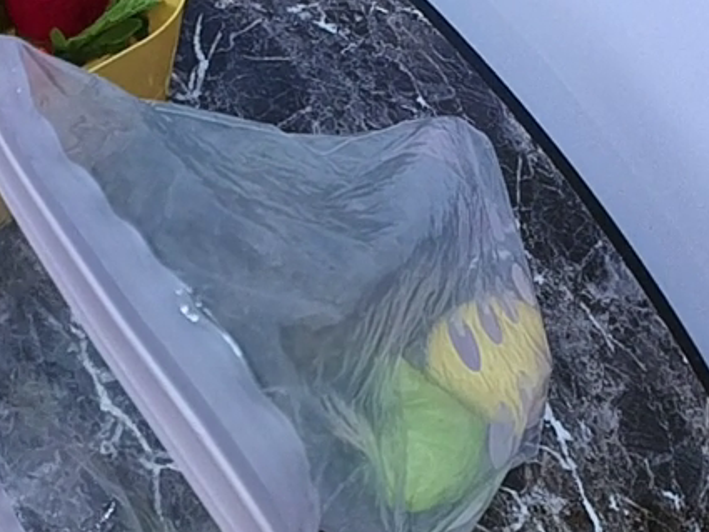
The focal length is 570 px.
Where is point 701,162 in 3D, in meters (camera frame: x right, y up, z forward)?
(0.260, 0.075, 0.370)

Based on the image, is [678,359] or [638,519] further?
[678,359]

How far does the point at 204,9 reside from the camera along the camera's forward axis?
1.314 ft

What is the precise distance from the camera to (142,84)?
28.0 cm

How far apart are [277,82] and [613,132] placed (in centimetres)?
26.5

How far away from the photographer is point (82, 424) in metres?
0.295

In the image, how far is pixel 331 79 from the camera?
0.410m

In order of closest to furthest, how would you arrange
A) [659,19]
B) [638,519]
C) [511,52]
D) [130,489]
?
[130,489], [659,19], [638,519], [511,52]

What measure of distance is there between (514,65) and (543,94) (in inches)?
1.35

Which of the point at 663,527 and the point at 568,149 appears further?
the point at 568,149

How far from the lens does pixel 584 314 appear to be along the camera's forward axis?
16.26 inches

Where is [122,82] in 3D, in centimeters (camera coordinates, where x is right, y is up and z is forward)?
(-11.6, 9.3, 26.2)

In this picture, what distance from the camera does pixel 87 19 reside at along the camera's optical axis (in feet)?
1.120

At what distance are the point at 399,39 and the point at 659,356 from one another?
33.5cm

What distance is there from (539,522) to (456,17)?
0.414 m

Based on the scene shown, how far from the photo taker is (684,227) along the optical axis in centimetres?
41.0

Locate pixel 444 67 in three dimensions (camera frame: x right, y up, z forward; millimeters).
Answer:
(75, 161, 445)

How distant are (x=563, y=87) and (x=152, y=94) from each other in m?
0.319

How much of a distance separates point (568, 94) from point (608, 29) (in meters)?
0.071

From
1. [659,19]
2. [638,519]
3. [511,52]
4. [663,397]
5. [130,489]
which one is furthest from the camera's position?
[511,52]

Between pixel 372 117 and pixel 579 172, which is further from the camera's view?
pixel 579 172

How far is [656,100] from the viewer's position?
0.373 meters

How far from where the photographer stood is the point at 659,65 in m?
0.355
